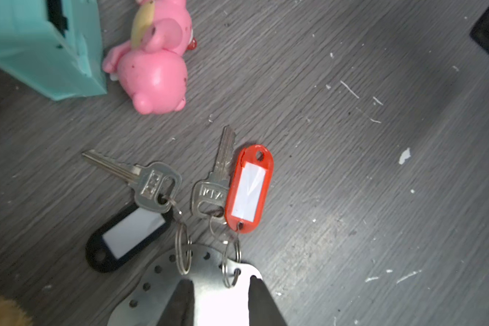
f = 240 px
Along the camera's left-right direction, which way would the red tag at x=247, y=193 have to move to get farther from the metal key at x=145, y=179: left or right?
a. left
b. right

b. right

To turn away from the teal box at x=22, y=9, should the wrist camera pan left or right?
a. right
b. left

a. right

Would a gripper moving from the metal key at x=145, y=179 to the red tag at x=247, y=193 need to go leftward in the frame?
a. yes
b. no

b. no

